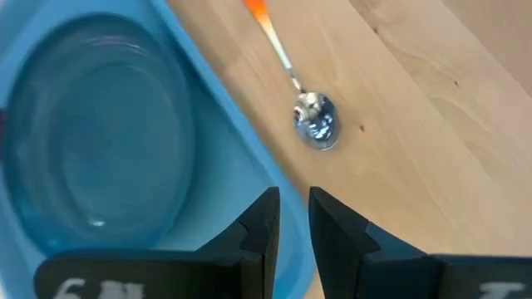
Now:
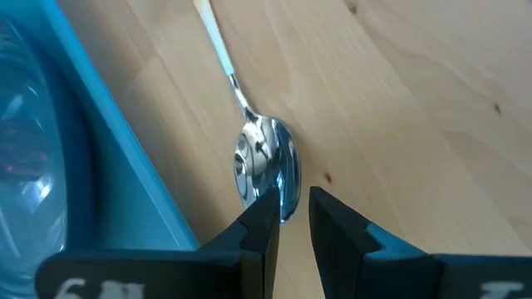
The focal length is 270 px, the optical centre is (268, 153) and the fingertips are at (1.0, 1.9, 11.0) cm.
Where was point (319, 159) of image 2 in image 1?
[356, 118]
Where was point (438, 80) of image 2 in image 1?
[427, 71]
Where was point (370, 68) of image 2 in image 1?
[387, 65]
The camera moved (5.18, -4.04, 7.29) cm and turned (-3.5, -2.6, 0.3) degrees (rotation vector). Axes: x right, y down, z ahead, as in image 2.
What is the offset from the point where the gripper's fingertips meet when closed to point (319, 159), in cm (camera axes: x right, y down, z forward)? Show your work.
Same point in image 1: (356, 118)
Lens distortion: small
Corrected for the turn = (356, 118) rotated by (3.5, 2.6, -0.3) degrees = (370, 100)
Disparity in y = 100 − 159 = -59 px
Pixels from centre = 100 − 153 = -53 px
Depth = (focal length × move down − pixels from centre × move ahead) / disparity = (270 × (-4.04) − (-53) × 7.29) / (-59) = (-1090.8 − (-386.37)) / (-59) = -704.43 / (-59) = 11.9 cm
Right of the camera = (x − centre x) × depth / focal length = (319 − 268) × 11.9 / 270 = 2.2 cm
Down from the camera = (y − centre y) × depth / focal length = (159 − 153) × 11.9 / 270 = 0.3 cm
From the fingertips = (right, down, depth) − fingertips = (2.2, 0.3, 11.9) − (1.0, 1.9, 11.0) = (1.2, -1.6, 0.9) cm
If I closed now, would that point be between the fingertips? maybe
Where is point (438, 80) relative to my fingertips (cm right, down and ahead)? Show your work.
Same point in image 1: (427, 71)
Lens distortion: small
Corrected for the turn = (427, 71) rotated by (3.5, 2.6, -0.3) degrees = (447, 49)
Disparity in y = 49 − 80 = -31 px
Pixels from centre = 49 − 153 = -104 px
Depth = (focal length × move down − pixels from centre × move ahead) / disparity = (270 × (-4.04) − (-104) × 7.29) / (-31) = (-1090.8 − (-758.16)) / (-31) = -332.64 / (-31) = 10.7 cm
Right of the camera = (x − centre x) × depth / focal length = (438 − 268) × 10.7 / 270 = 6.7 cm
Down from the camera = (y − centre y) × depth / focal length = (80 − 153) × 10.7 / 270 = -2.9 cm
From the fingertips = (right, down, depth) − fingertips = (6.7, -2.9, 10.7) − (1.0, 1.9, 11.0) = (5.7, -4.8, -0.3) cm
If I closed now, would that point be between the fingertips? no
